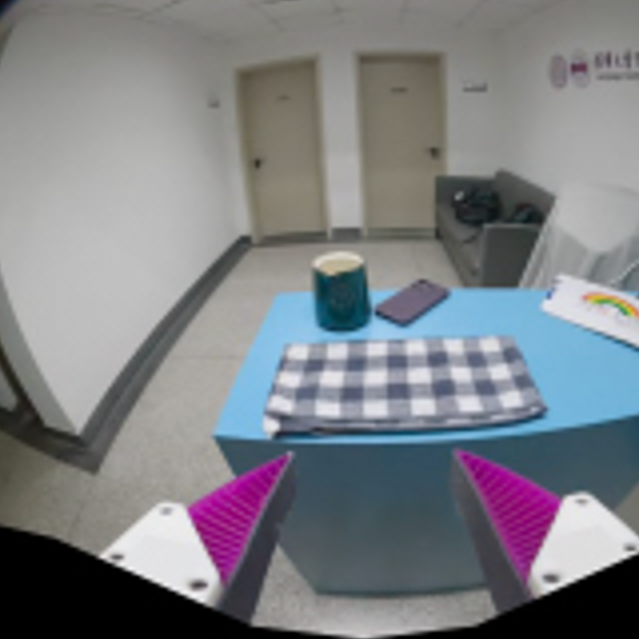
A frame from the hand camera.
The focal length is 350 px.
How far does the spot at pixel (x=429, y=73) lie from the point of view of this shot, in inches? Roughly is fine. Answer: 118 inches
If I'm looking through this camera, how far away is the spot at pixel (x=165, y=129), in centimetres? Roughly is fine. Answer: 236 centimetres
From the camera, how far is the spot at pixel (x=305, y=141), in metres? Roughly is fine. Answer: 3.60 metres
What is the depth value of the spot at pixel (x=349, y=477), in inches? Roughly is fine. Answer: 18 inches
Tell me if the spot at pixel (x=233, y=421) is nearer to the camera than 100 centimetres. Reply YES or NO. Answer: YES
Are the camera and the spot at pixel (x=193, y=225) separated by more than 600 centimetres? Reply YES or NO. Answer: NO
